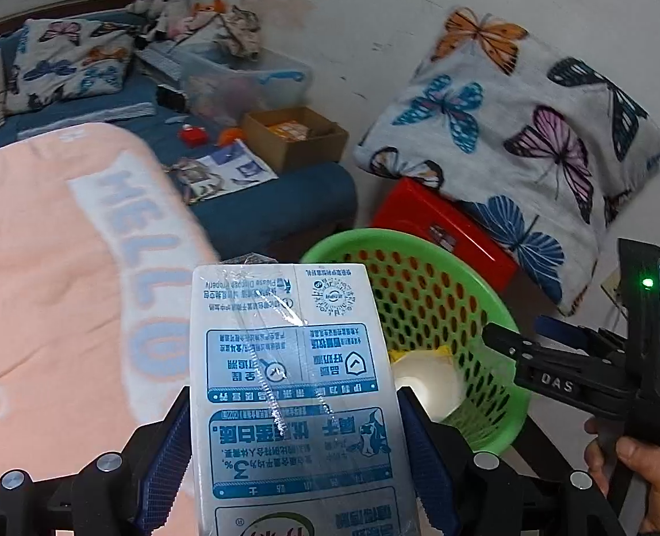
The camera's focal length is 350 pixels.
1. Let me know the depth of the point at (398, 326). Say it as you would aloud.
forty-nine centimetres
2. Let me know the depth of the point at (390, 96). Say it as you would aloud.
ninety-two centimetres
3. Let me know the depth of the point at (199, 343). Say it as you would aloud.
ten centimetres
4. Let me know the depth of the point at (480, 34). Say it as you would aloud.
fifty-six centimetres
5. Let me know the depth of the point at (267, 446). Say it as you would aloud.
nine centimetres
